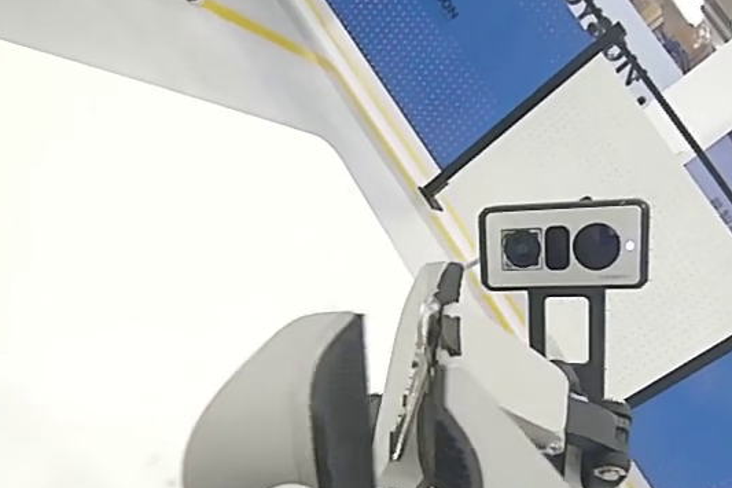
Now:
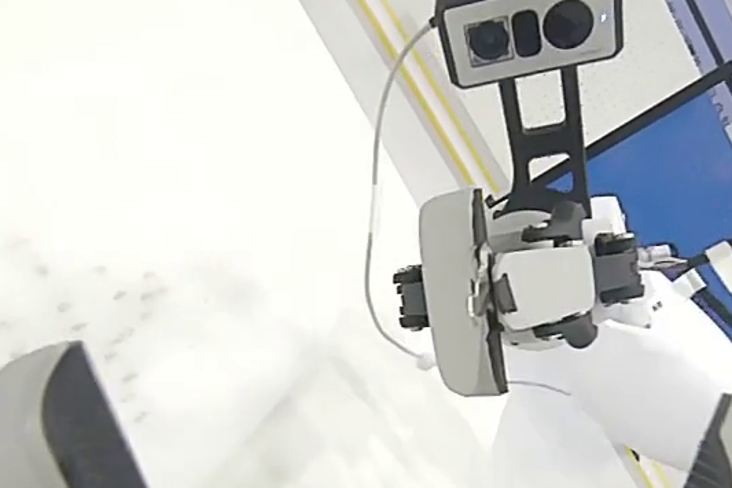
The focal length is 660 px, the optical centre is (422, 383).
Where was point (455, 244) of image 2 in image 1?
moved
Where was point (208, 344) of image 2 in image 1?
out of view
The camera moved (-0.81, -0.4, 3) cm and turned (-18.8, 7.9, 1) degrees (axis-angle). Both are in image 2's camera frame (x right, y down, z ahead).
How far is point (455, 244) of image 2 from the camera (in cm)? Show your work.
Match in image 1: it moved, so can't triangulate
Depth by eye ~ 18.1 cm
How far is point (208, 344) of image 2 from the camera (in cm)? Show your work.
Match in image 1: out of view, so can't triangulate
Depth by eye ~ 34.4 cm
